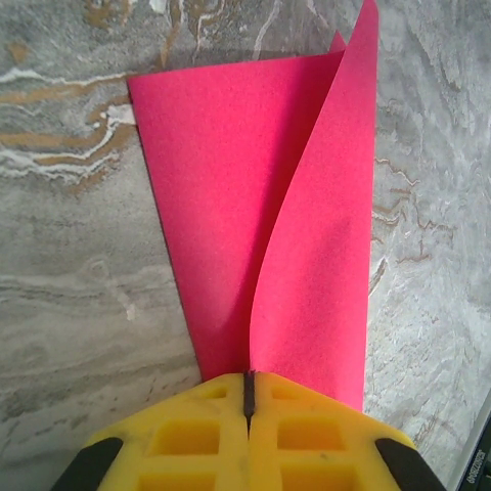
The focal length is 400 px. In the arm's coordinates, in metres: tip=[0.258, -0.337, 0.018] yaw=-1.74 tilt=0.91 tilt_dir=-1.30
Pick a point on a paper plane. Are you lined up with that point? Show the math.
Paper plane: pixel (248, 205)
Spot straight below the gripper: (229, 389)
Gap right in the image: about 0.002 m
Gap up in the image: about 0.044 m
Image right, in the arm's axes = (cos(yaw), sin(yaw)) = (cos(-1.74), sin(-1.74)) = (-0.168, -0.986)
Image up, in the arm's axes = (-sin(yaw), cos(yaw)) = (0.986, -0.168)
Move = gap right * image right + gap up * image up = 0.002 * (-0.168, -0.986) + 0.044 * (0.986, -0.168) = (0.043, -0.009) m
Goal = tip + move = (0.258, -0.337) + (0.043, -0.009) = (0.301, -0.346) m
Distance to move = sqrt(0.043^2 + (-0.009)^2) = 0.044 m
Lined up (within 0.02 m)? 0.044 >= 0.02, so no
